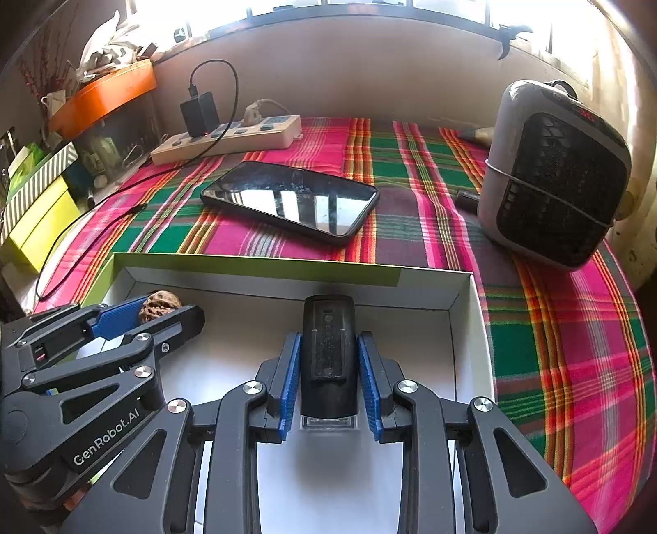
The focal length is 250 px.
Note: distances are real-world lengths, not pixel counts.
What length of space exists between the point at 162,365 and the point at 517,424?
0.686ft

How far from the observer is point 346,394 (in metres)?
0.096

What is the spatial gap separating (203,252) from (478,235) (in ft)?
0.721

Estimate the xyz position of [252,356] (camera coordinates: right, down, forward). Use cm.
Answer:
(-4.0, 4.4, 12.8)

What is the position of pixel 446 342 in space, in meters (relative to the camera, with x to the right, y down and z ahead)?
(0.066, 0.037, 0.124)

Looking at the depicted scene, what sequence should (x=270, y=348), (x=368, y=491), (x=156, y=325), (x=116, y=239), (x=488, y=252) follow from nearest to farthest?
1. (x=368, y=491)
2. (x=156, y=325)
3. (x=270, y=348)
4. (x=488, y=252)
5. (x=116, y=239)

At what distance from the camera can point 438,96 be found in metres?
0.314

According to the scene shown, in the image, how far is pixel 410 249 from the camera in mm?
171

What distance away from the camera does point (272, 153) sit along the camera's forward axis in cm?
28.4

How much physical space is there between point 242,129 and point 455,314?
0.345m

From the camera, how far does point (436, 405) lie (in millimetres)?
66

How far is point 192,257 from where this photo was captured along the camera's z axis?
133 mm

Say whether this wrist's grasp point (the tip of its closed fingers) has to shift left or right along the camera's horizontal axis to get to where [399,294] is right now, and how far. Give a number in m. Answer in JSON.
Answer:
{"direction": "right", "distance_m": 0.038}

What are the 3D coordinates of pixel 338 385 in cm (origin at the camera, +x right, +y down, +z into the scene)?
(0.5, 4.5, 9.6)

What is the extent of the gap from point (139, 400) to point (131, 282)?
0.471 ft

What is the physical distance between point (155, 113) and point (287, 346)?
0.597 metres

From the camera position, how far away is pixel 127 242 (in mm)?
204

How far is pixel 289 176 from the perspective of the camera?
0.222m

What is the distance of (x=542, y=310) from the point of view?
0.421 ft

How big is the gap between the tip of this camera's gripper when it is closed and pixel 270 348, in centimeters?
3.2

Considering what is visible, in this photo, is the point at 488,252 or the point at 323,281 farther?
the point at 488,252

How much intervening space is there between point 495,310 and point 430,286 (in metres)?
0.059

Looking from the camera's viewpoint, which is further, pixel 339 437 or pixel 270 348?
pixel 270 348

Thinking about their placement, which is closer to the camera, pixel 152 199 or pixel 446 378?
pixel 446 378

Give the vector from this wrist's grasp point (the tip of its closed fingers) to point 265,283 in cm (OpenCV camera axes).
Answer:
(-3.5, -3.2, 1.0)

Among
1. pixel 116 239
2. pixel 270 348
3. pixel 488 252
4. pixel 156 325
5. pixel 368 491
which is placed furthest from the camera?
pixel 116 239

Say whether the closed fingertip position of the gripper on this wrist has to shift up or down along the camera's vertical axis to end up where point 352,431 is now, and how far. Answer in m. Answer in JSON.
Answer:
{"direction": "down", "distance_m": 0.036}
